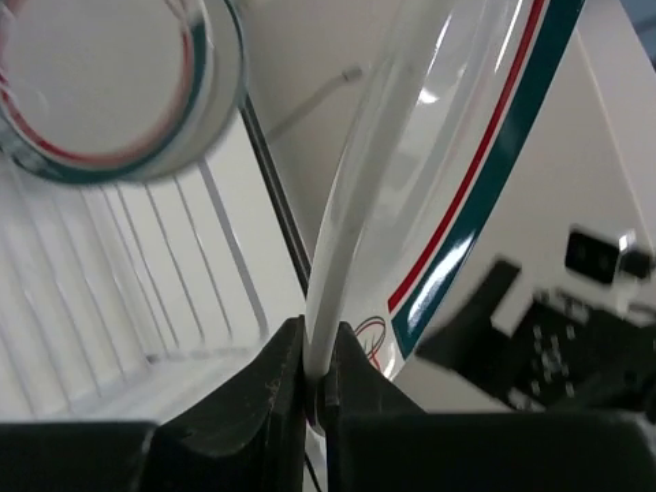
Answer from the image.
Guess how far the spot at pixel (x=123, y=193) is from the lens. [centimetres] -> around 55.6cm
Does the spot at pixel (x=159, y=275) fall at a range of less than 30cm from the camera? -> no
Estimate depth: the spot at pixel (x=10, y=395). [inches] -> around 14.8in
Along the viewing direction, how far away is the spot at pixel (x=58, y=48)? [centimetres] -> around 42.2cm
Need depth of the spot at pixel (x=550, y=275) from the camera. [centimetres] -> around 84.6cm
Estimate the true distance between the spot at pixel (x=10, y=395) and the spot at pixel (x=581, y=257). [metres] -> around 0.428m
